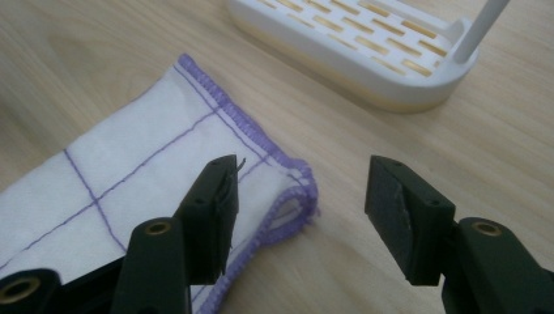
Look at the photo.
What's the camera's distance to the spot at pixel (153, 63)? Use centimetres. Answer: I'd say 19.5 centimetres.
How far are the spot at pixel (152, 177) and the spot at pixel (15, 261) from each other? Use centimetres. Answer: Looks like 7.3 centimetres.
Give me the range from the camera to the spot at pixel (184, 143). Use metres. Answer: The camera is 0.163 metres from the spot at pixel (184, 143).
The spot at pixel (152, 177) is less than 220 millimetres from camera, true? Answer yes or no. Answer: yes
